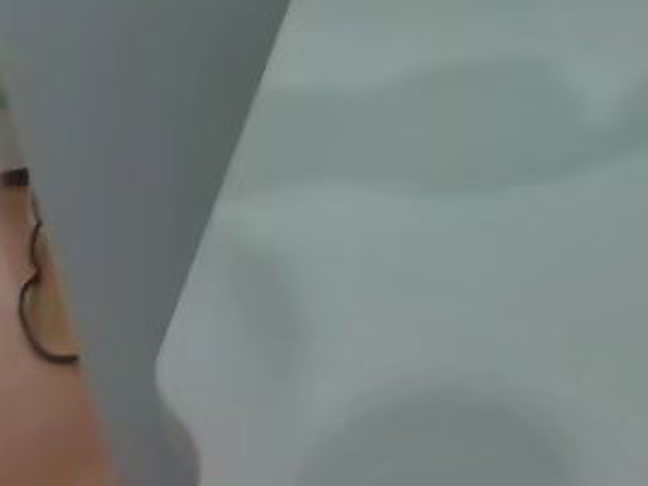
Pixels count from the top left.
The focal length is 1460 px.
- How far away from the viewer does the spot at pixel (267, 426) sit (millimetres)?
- 425 millimeters
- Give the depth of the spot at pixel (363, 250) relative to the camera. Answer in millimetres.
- 499 millimeters
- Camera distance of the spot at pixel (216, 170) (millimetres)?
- 858 millimeters
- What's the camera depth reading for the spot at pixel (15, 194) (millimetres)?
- 2179 millimeters
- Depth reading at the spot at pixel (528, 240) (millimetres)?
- 491 millimeters
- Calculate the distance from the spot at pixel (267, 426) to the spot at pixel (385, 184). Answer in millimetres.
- 136 millimeters
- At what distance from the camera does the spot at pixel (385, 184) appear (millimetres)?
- 534 millimeters
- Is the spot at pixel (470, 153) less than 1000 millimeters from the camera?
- yes
